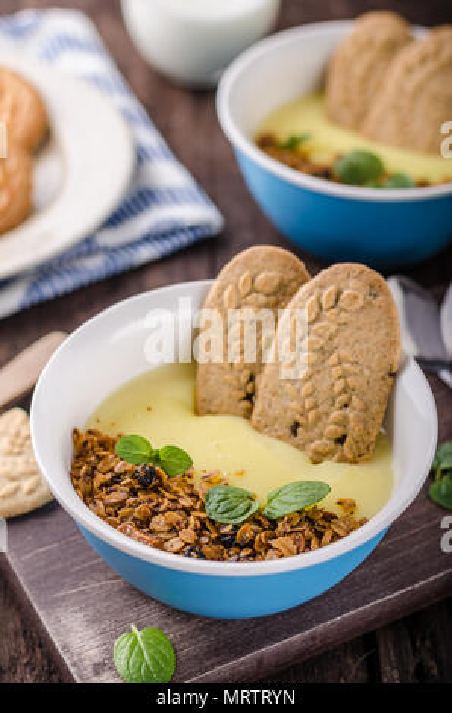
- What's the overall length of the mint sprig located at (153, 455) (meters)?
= 0.028
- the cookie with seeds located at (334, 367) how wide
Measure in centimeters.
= 4.4
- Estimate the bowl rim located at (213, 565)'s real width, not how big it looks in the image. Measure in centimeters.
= 12.5
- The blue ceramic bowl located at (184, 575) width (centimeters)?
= 13.3
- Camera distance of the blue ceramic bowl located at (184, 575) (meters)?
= 0.464
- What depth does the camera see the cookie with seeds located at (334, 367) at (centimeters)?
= 51.4
